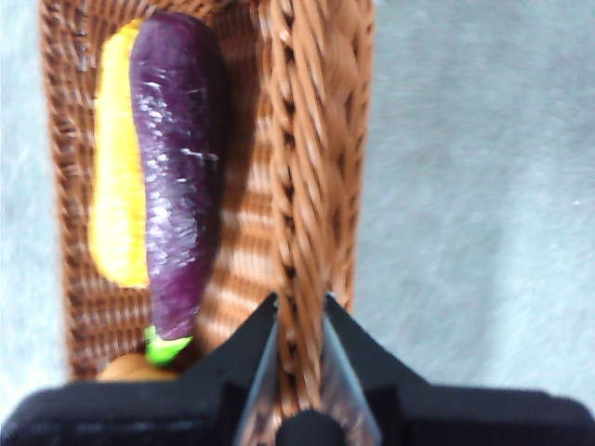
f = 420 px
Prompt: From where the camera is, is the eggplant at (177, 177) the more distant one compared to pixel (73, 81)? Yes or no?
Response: No.

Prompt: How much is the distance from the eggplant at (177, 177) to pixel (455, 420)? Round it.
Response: My estimate is 14 centimetres.

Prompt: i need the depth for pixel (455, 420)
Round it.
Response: About 5 centimetres from the camera.

